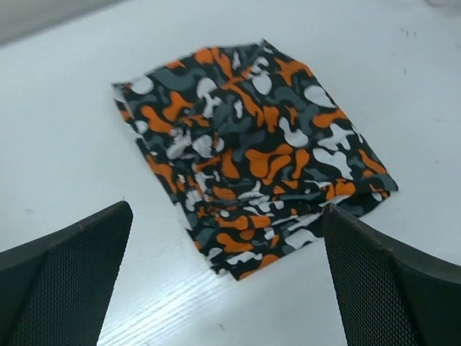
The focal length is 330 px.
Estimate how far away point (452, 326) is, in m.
0.059
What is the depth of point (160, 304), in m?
0.391
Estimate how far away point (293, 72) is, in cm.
49.3
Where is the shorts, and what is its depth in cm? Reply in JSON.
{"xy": [251, 152], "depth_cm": 44.5}
